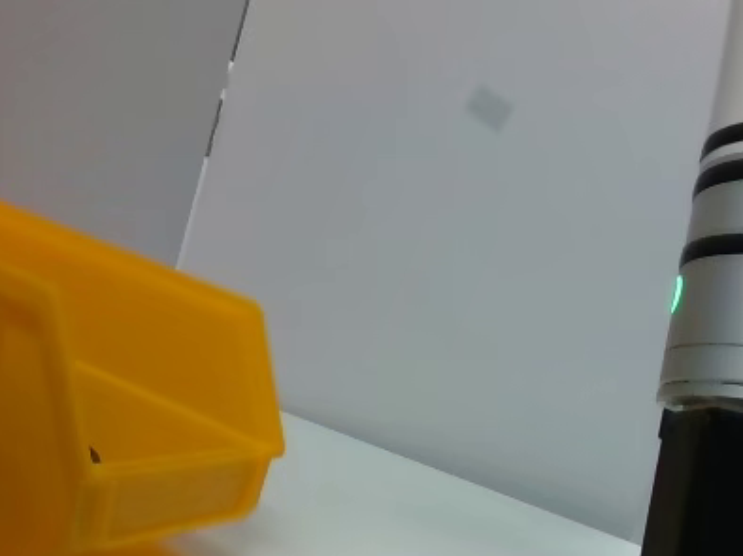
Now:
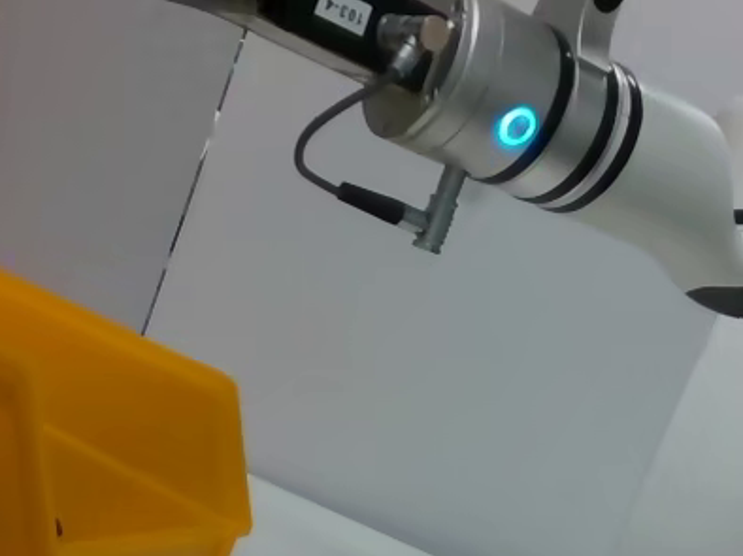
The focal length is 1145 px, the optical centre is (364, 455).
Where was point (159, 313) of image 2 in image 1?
[189, 258]
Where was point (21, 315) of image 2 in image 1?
[48, 255]
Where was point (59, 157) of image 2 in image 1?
[77, 100]
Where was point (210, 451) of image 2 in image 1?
[239, 376]
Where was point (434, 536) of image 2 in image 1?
[475, 464]
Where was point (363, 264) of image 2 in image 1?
[388, 195]
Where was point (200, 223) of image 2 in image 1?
[224, 164]
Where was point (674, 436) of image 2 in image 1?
hidden
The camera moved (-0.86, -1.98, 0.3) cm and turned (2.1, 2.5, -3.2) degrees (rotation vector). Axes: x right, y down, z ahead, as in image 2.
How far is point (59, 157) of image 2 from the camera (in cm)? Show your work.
Same point in image 1: (77, 100)
Lens distortion: small
Without the rotation = (77, 100) rotated by (-2.1, -2.5, 3.2) degrees = (46, 125)
Shift in y = 125 - 157 = -32 px
Pixels from centre = 125 - 455 = -330 px
Depth = (focal length * move down - pixels from centre * move ahead) / shift = (1145 * (-1.98) - (-330) * 0.3) / (-32) = (-2267.1 - (-99)) / (-32) = -2168.1 / (-32) = 67.8 cm
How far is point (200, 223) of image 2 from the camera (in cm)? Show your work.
Same point in image 1: (224, 164)
Lens distortion: small
Without the rotation = (224, 164) rotated by (-2.1, -2.5, 3.2) degrees = (190, 198)
Shift in y = 198 - 223 = -25 px
Pixels from centre = 198 - 455 = -257 px
Depth = (focal length * move down - pixels from centre * move ahead) / shift = (1145 * (-1.98) - (-257) * 0.3) / (-25) = (-2267.1 - (-77.1)) / (-25) = -2190 / (-25) = 87.6 cm
